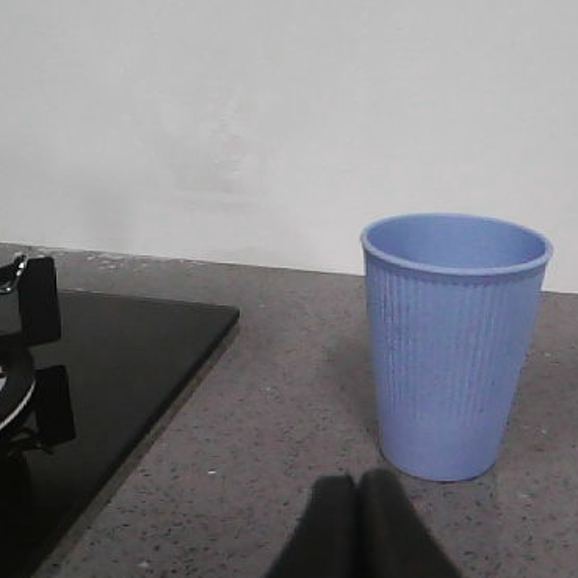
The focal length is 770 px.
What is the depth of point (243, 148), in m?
0.570
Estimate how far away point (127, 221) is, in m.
0.610
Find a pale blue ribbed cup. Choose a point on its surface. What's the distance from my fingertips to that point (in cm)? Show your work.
Where the fingertips would meet: at (373, 531), depth ≈ 11.7 cm
Pale blue ribbed cup: at (455, 279), depth ≈ 29.1 cm
Forward = object depth − fingertip depth = 29.1 − 11.7 = 17.4 cm
Right of the fingertips ≈ 3.5 cm
Down from the fingertips ≈ -4.7 cm
Straight-line distance = √(forward² + right² + down²) = √(17.4² + 3.5² + (-4.7)²) = 18.4 cm
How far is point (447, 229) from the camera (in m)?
0.368
